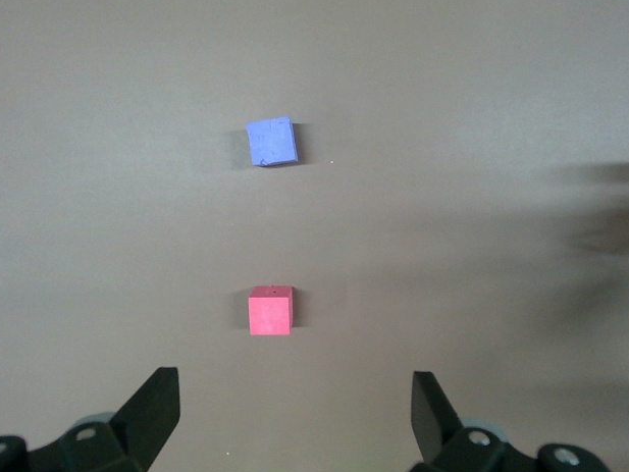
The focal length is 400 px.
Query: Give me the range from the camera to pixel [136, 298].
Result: about 0.647m
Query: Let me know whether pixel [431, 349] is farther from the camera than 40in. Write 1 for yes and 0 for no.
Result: 0
